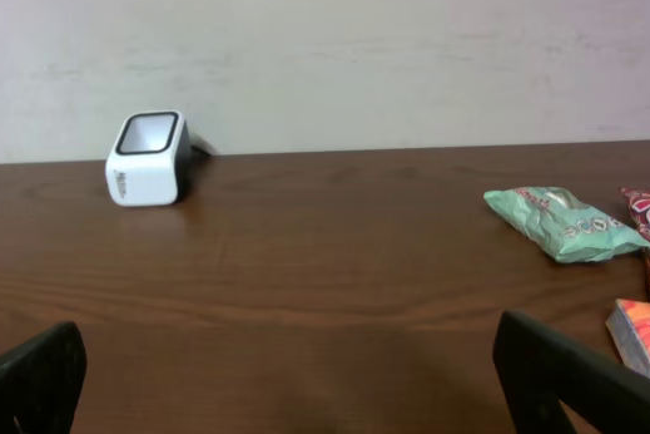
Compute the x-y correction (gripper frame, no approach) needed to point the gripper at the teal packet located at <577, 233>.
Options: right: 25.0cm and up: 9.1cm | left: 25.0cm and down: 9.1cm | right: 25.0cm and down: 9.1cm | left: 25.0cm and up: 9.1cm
right: 25.0cm and down: 9.1cm

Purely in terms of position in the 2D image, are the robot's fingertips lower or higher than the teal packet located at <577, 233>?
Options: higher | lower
lower

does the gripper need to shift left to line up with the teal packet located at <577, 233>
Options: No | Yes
No

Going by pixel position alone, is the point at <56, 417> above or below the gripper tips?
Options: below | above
below

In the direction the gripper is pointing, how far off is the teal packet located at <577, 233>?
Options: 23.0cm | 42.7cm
23.0cm

